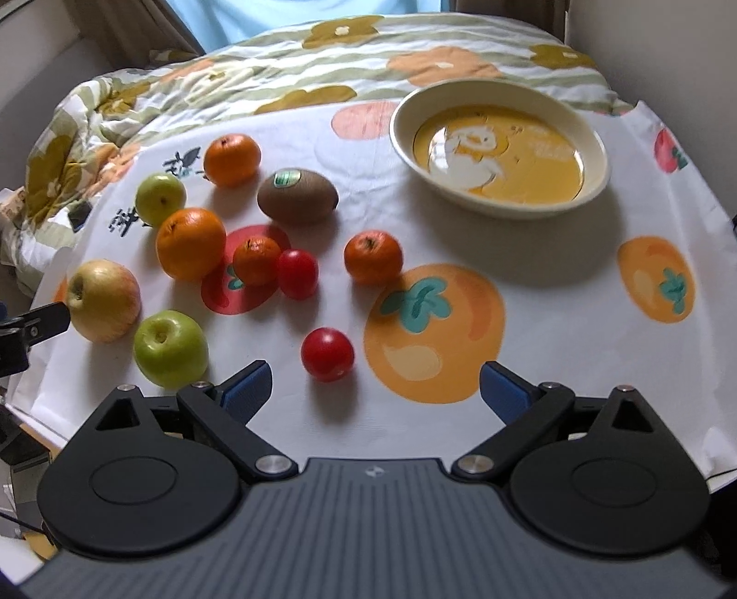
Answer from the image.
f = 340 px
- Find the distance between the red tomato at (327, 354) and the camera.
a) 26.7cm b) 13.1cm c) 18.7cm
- c)
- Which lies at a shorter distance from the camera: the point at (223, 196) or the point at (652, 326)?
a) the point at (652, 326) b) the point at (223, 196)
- a)
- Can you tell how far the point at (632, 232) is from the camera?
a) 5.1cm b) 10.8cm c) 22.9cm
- c)
